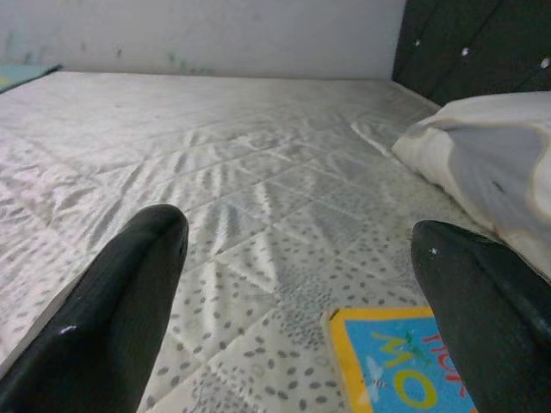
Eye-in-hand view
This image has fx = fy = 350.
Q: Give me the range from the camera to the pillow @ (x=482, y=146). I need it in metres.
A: ~0.479 m
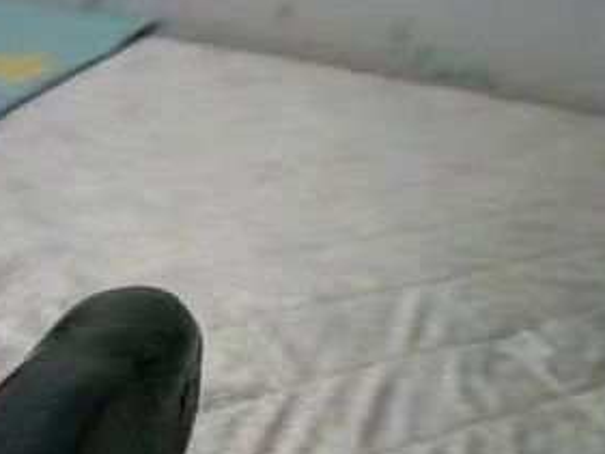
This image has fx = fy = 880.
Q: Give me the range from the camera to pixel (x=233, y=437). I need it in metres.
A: ~0.617 m
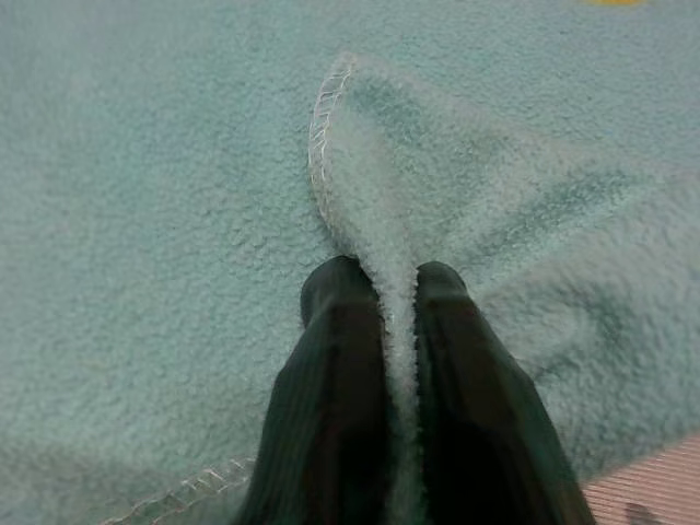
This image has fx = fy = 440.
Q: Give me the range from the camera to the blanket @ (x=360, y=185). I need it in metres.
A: ~0.095 m
